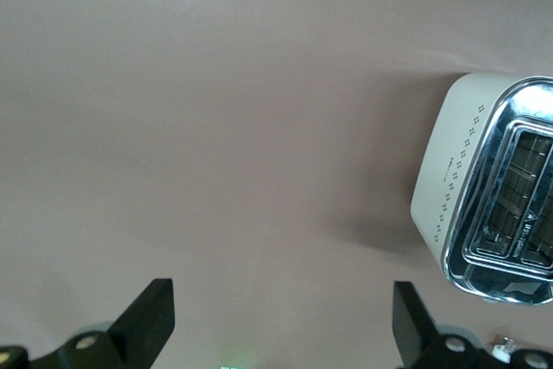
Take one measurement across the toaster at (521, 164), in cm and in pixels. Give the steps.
Physical size ≈ 24.4 cm
Opposite edges: (478, 294), (550, 78)
Size in the image = √((550 - 478)² + (294 - 78)²) = 228 px
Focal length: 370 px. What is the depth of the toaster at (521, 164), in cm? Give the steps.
Distance from the camera = focal length × physical size / size in the image = 370 × 24.4 / 228 = 39.6 cm
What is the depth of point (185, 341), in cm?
65.2
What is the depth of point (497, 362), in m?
0.104
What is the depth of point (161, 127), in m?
0.562
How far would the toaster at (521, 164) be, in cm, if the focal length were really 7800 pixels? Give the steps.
Distance from the camera = focal length × physical size / size in the image = 7800 × 24.4 / 228 = 834.7 cm
